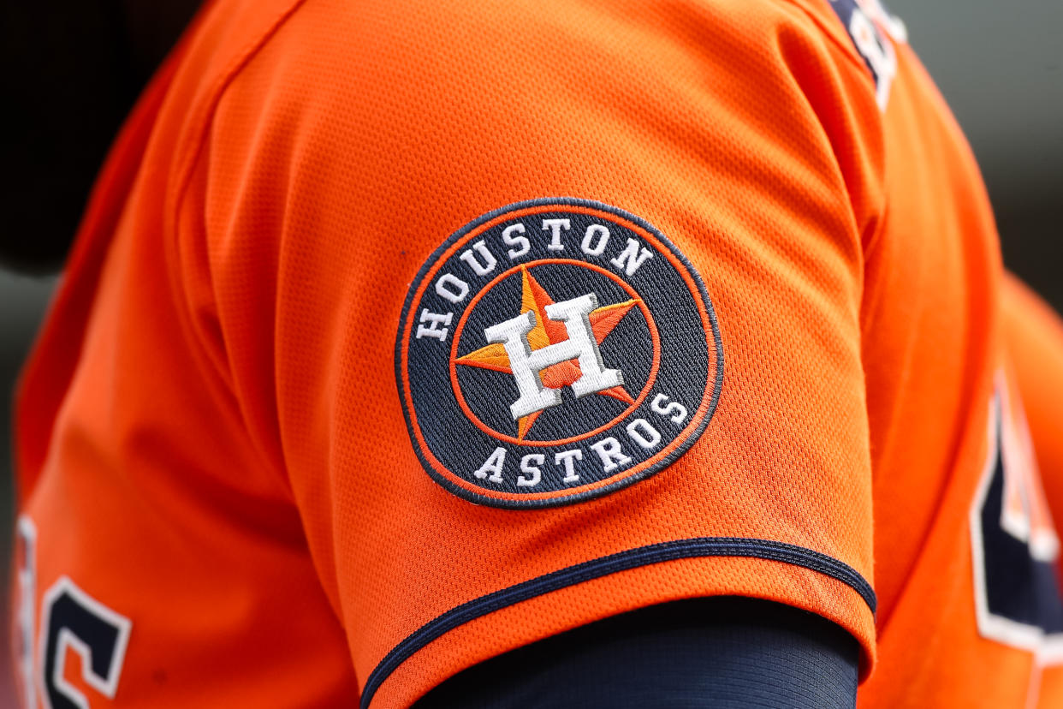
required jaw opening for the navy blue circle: 8.7 centimetres.
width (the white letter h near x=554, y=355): 2.6 centimetres.
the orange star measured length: 5.1 centimetres.
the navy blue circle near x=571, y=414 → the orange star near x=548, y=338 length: 2.2 centimetres.
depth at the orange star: 43.4 centimetres.
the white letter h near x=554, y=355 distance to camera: 43.3 centimetres.
